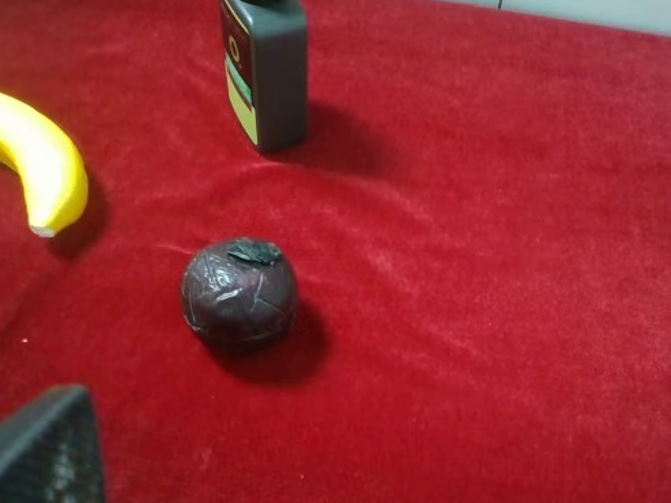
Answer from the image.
I'd like to know the width of the dark ball. Give it in mm. -> About 56 mm
